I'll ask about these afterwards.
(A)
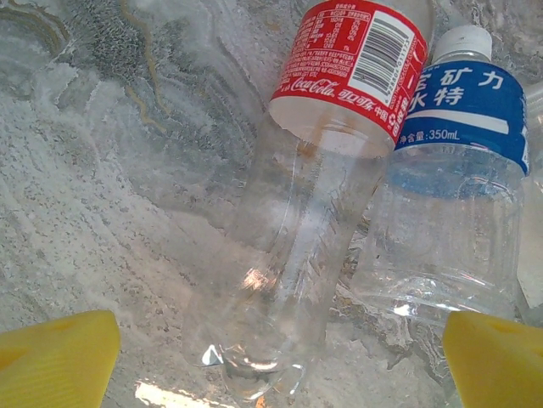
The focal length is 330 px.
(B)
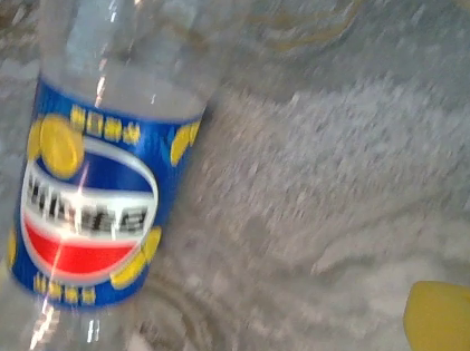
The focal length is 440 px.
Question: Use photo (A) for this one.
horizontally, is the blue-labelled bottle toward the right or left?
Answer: right

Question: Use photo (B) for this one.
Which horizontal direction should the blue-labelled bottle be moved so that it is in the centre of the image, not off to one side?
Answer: right

